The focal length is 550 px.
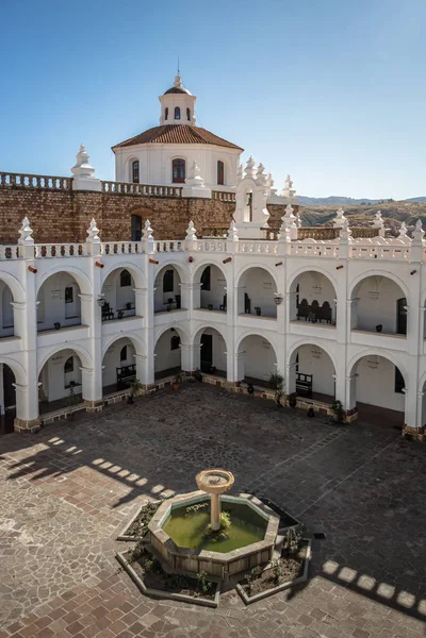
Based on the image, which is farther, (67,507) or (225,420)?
(225,420)

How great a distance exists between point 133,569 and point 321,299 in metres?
16.3

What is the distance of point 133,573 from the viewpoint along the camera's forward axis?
40.5ft

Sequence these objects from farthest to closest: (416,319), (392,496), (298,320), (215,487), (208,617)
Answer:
(298,320), (416,319), (392,496), (215,487), (208,617)

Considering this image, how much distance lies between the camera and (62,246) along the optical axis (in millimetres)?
23172

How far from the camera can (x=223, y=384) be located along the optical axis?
27.1m

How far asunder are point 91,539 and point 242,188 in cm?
1967

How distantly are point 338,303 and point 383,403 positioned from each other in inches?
211

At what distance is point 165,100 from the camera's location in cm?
3484

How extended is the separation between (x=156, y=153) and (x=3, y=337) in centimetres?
1562

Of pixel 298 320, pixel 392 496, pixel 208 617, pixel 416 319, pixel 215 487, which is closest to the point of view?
pixel 208 617

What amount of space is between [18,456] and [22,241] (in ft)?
25.8

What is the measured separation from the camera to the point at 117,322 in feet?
80.9

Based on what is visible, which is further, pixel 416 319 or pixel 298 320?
pixel 298 320

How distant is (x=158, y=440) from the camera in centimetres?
2044

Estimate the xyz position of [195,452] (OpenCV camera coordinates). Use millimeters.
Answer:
(-623, 4741, 19375)

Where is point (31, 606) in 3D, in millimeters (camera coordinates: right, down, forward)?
(-3776, 5991, 11359)

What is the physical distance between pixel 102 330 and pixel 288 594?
14.9 m

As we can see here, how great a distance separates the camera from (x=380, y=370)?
24.1 metres

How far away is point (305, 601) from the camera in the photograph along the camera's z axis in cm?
1155

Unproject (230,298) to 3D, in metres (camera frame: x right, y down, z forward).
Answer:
(0.85, -1.00, 26.28)

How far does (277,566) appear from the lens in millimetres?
12500

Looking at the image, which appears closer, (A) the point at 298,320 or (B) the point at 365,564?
(B) the point at 365,564
